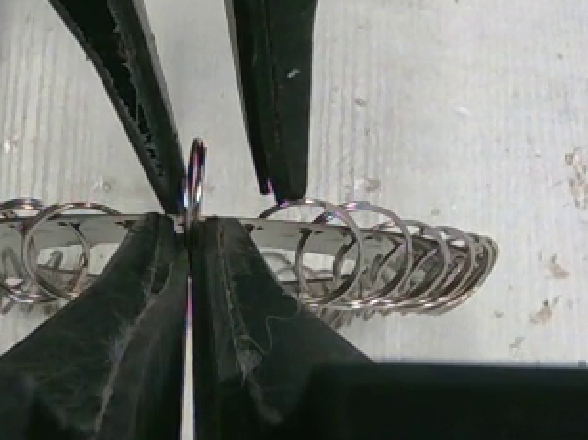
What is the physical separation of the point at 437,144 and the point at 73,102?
0.427 feet

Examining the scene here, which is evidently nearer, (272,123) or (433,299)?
(272,123)

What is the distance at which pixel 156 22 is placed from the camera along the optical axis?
11.64 inches

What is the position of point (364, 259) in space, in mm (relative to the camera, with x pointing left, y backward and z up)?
(-13, -167, -7)

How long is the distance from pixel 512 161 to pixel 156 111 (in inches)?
7.67

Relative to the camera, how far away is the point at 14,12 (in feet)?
0.95

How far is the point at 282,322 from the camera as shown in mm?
95

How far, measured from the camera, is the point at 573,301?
29.9 cm

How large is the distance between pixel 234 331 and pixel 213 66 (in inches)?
8.48

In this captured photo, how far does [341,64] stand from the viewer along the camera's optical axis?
0.30 meters

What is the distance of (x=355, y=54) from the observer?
0.995 feet

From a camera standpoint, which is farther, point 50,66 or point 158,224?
point 50,66

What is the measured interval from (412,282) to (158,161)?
6.3cm

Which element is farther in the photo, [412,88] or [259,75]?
[412,88]

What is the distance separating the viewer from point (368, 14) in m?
0.31

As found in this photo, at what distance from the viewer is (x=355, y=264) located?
171 millimetres

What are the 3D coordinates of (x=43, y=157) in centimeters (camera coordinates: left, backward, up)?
(8.8, -28.3, 2.2)
